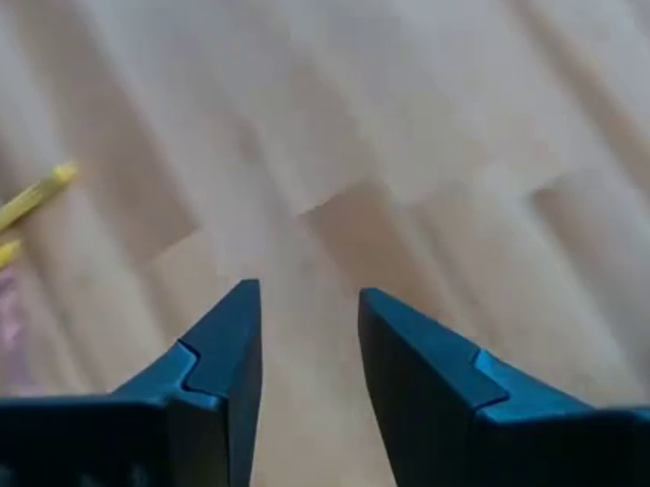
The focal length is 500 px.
From fingertips to the yellow crayon located at <36, 195>, what's the distance? (in centimetres) A rough figure will do. Return JSON.
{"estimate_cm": 19}
